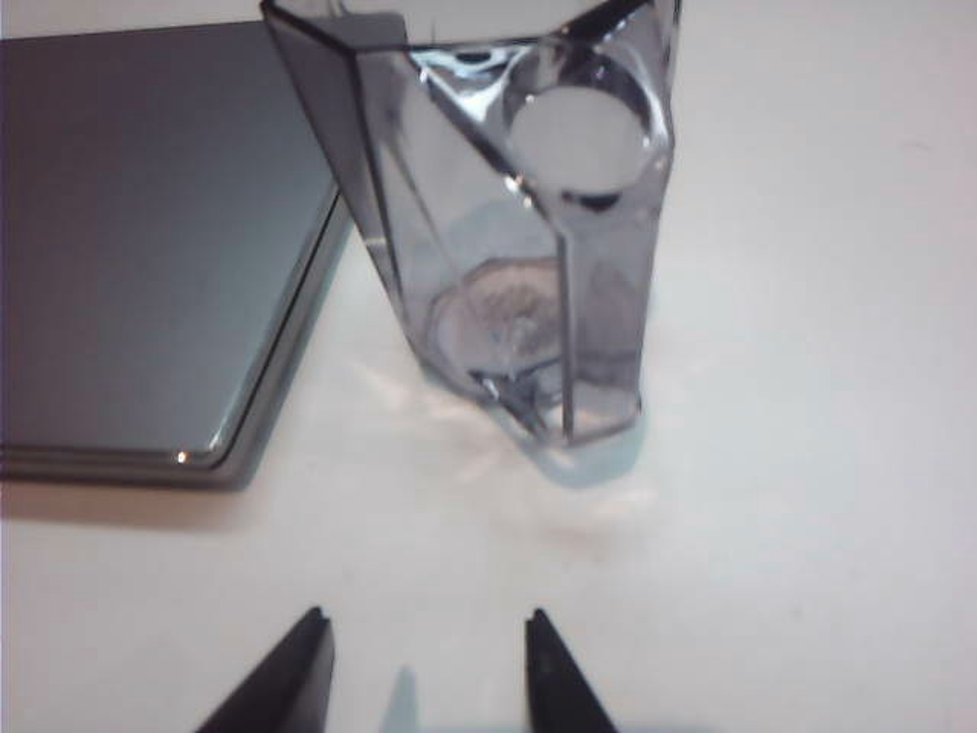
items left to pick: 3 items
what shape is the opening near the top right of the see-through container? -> the opening is round.
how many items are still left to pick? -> there are 3 items left to pick.
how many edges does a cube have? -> a cube has 12 edges.
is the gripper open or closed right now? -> it's open
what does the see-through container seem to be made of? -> it looks like it's made of clear, slightly tinted plastic.
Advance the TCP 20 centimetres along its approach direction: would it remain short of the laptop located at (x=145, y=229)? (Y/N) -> N
